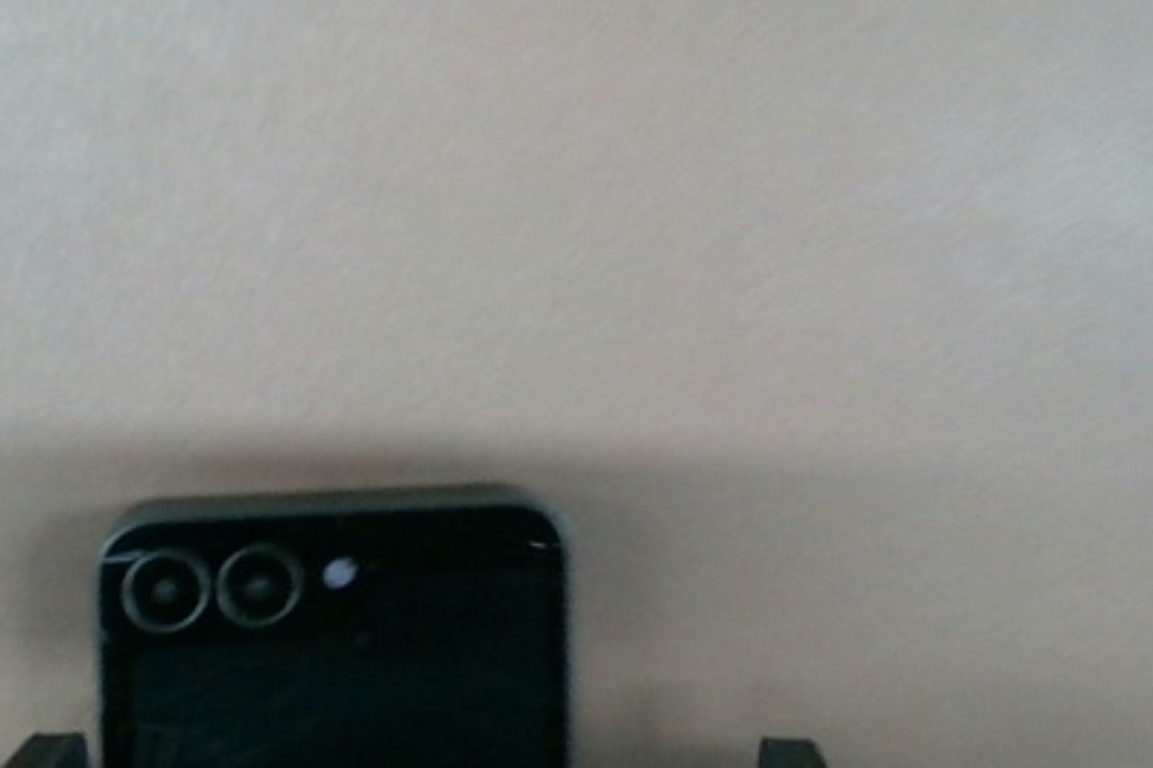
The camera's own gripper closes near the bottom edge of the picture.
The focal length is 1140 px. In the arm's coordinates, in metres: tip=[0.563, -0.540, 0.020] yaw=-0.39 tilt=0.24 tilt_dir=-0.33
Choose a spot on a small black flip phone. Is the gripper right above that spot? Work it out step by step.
Small black flip phone: at (340, 763)
Spot straight below the gripper: (425, 764)
Gap right in the picture: about -0.013 m
Gap up in the picture: about 0.008 m
Picture right, in the arm's axes = (cos(yaw), sin(yaw)) = (cos(-0.39), sin(-0.39)) = (0.925, -0.380)
Picture up, in the arm's axes = (-sin(yaw), cos(yaw)) = (0.380, 0.925)
Move = gap right * picture right + gap up * picture up = -0.013 * (0.925, -0.380) + 0.008 * (0.380, 0.925) = (-0.009, 0.012) m
New position = tip + move = (0.563, -0.540) + (-0.009, 0.012) = (0.554, -0.528) m
Length of the move = sqrt((-0.009)^2 + 0.012^2) = 0.015 m
Lined up (within 0.02 m)? 0.015 < 0.02, so yes
